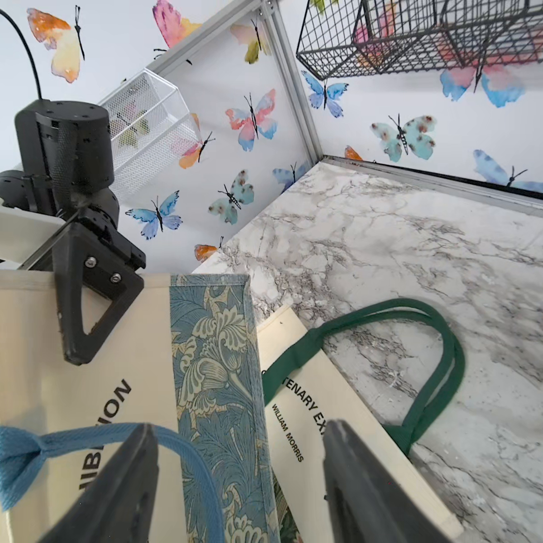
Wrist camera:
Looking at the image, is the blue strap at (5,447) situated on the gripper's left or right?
left
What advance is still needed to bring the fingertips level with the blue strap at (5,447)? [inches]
about 1.3 inches
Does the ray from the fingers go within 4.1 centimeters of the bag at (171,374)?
no
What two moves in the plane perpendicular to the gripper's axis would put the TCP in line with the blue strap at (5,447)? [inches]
left by 4.4 inches / down by 2.1 inches
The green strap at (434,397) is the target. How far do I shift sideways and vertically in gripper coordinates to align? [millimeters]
right by 241 millimeters / down by 204 millimeters
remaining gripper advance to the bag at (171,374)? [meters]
about 0.114 meters
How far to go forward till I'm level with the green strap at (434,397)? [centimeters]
about 20.4 centimeters
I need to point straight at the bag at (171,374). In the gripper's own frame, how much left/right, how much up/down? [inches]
left by 1.9 inches / down by 3.3 inches
